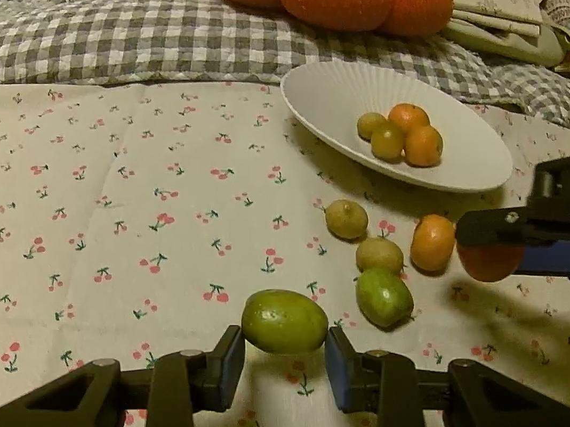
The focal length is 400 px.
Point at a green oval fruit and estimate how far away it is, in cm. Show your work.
Location: (285, 319)
Endpoints: (241, 316), (328, 328)
Apparent size = √((328 − 241)² + (328 − 316)²) = 88 px
Real size ≈ 3.3 cm
Depth = focal length × real size / apparent size = 400 × 3.3 / 88 = 15.0 cm
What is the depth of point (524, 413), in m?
0.064
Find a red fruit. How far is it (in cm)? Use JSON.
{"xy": [489, 265], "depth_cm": 17.3}
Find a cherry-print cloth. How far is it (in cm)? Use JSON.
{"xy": [104, 231], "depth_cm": 23.2}
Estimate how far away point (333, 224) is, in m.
0.244
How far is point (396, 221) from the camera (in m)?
0.269
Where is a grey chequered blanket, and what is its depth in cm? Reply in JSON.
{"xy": [104, 39], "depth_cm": 35.7}
